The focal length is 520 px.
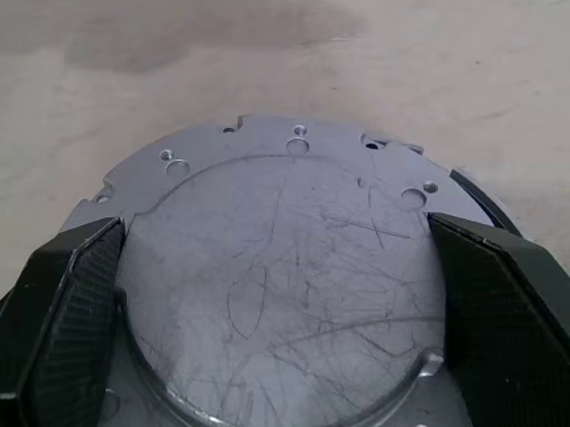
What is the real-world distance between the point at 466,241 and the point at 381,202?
2.1 centimetres

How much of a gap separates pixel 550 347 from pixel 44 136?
0.510ft

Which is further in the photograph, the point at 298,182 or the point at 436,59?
the point at 436,59

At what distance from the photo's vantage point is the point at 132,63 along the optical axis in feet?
0.614

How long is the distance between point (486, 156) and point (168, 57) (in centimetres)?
11.4

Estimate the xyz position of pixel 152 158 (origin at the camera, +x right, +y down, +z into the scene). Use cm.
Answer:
(-2.9, -1.2, 11.1)

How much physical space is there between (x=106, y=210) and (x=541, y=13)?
0.166 m

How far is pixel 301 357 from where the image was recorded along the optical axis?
0.086 metres

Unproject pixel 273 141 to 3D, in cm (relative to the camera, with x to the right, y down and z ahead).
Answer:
(-0.3, -1.6, 11.4)

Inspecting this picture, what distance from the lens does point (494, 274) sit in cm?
7.9

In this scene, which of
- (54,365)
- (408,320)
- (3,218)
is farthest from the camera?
(3,218)

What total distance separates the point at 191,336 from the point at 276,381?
0.016 metres

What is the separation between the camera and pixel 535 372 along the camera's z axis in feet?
0.228

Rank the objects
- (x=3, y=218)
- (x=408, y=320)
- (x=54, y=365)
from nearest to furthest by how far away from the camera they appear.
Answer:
(x=54, y=365) < (x=408, y=320) < (x=3, y=218)

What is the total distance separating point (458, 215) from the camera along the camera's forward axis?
10.6 cm

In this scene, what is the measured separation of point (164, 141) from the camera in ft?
0.373

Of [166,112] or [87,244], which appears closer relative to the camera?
[87,244]

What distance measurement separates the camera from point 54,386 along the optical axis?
6.2 centimetres

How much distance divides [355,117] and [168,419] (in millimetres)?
115

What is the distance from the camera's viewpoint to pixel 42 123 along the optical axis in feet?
0.558

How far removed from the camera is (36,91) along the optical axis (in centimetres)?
18.0

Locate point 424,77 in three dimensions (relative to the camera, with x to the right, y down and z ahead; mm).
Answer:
(46, -45, 176)

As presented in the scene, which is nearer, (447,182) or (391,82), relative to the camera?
(447,182)
